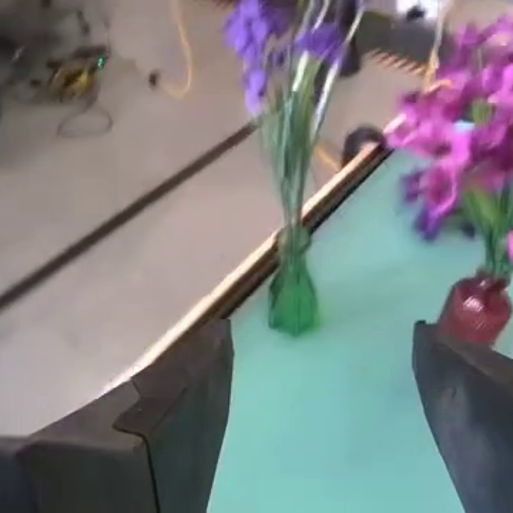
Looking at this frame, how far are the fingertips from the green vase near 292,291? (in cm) Around 37.1 cm
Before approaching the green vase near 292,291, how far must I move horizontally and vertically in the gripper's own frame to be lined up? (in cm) Left by 0.3 cm, down by 13.8 cm
